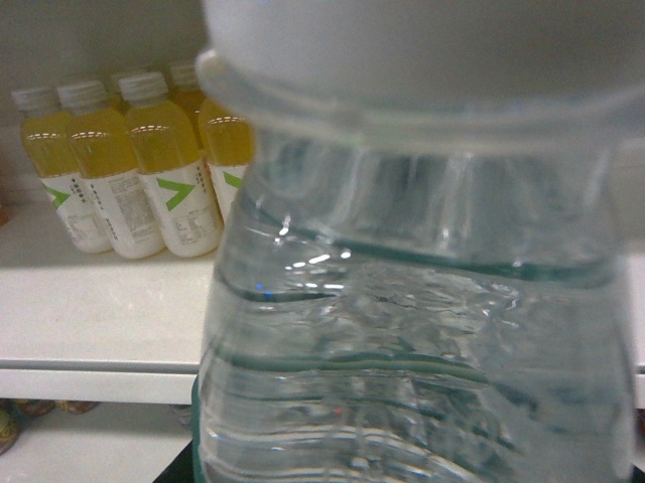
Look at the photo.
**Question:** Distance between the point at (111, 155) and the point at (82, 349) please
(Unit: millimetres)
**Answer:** ~183 millimetres

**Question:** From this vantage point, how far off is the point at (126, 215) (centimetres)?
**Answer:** Its depth is about 41.6 centimetres.

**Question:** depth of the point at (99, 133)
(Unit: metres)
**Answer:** About 0.383 metres from the camera.

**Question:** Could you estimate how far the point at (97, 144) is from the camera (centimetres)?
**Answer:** About 38.4 centimetres.

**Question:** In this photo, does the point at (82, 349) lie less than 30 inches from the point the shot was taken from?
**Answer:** yes

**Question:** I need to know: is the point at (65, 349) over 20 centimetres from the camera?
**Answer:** yes

